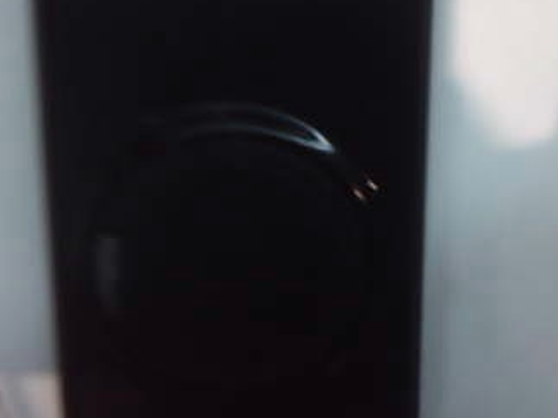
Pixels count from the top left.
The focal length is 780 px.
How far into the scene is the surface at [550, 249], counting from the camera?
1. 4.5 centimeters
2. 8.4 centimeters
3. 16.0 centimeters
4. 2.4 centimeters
3. 16.0 centimeters
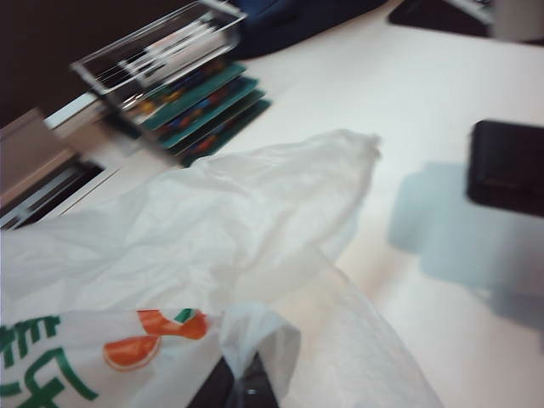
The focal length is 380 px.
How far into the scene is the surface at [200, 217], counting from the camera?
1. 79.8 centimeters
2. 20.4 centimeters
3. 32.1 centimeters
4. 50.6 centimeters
3. 32.1 centimeters
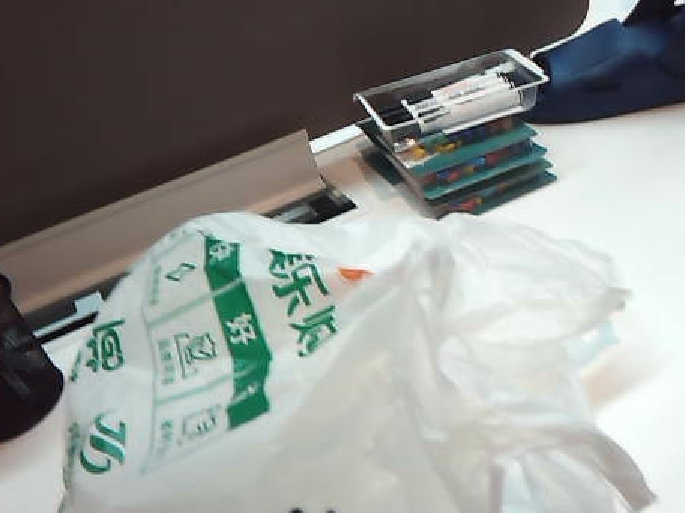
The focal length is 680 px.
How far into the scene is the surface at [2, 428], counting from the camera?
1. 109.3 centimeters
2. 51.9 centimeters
2. 51.9 centimeters
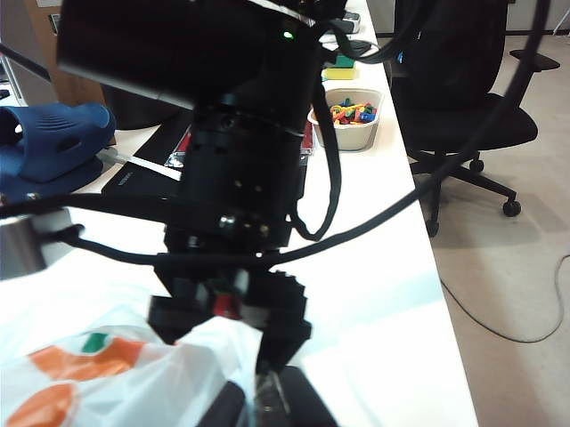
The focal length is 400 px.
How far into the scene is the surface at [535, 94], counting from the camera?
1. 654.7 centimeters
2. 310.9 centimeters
2. 310.9 centimeters
